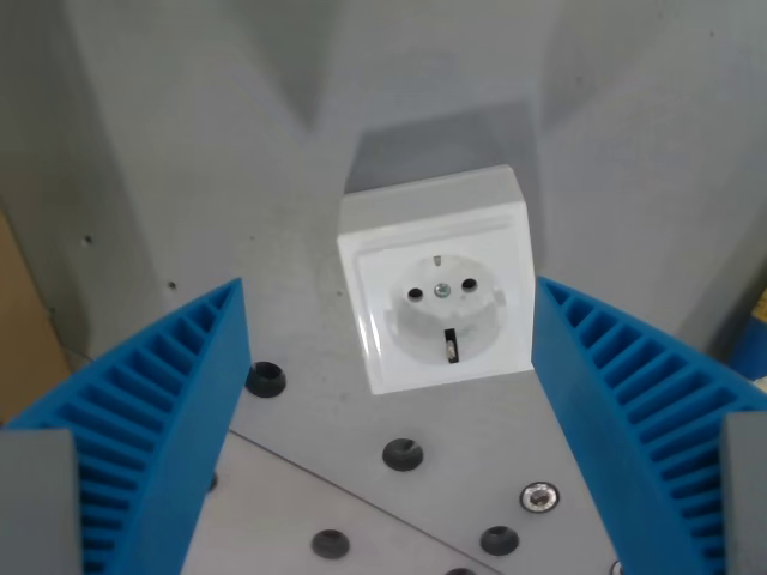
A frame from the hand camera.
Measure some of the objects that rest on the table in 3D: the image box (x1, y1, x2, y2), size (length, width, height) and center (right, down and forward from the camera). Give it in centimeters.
1. white power socket: [338, 167, 535, 394]; [6.0, 6.0, 5.2]; [2.0, -0.5, 26.0] cm

